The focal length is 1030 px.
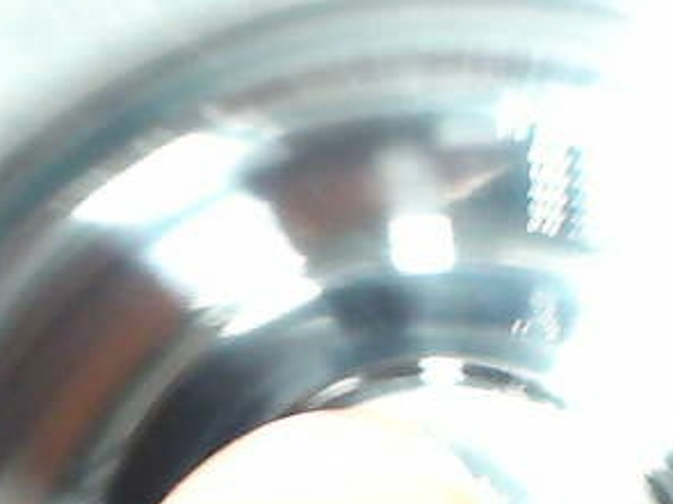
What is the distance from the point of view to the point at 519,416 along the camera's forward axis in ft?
0.903

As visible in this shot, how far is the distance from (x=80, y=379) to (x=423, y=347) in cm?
8.9

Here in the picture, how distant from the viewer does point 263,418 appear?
0.862 ft

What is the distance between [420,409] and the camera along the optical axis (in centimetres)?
27.8

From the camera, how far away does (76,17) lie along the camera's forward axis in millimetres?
394

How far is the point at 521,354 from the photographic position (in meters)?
0.265

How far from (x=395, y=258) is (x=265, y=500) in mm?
145

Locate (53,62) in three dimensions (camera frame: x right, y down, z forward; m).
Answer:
(-0.106, -0.071, 0.388)

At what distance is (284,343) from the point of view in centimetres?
26.0

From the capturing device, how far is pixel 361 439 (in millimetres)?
121

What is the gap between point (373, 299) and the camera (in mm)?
259

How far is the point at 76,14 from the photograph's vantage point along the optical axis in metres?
0.395

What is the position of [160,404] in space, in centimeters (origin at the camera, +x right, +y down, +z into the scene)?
(-4.3, 3.8, 24.9)

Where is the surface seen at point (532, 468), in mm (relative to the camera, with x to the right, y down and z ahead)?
(52, 58, 272)

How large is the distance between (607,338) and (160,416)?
0.111 meters
